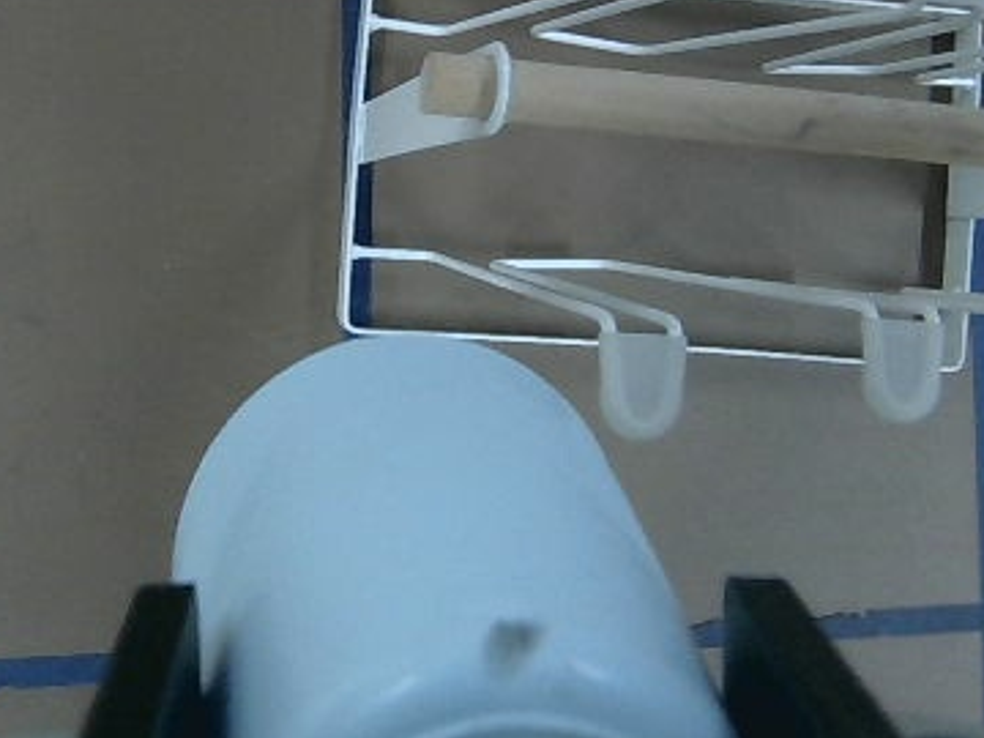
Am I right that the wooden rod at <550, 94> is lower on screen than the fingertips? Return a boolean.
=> false
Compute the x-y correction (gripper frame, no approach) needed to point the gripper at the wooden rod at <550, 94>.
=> right by 2.7 cm; up by 6.4 cm
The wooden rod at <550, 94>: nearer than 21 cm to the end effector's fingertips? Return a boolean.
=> true
